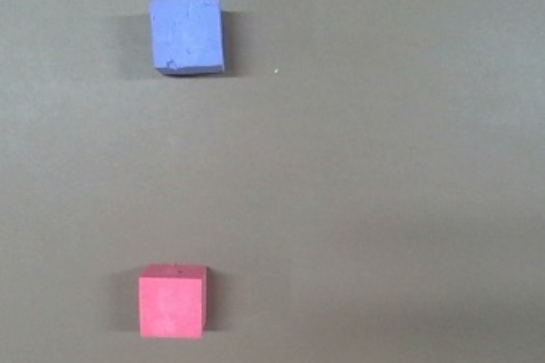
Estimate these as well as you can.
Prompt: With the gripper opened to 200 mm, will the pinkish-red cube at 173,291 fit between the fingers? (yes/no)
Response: yes

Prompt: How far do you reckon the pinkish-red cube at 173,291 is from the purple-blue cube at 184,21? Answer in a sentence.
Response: A straight line from the pinkish-red cube at 173,291 to the purple-blue cube at 184,21 would be 243 mm long.

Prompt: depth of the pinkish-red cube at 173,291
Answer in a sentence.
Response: Measured from the camera, the pinkish-red cube at 173,291 is 592 mm away.

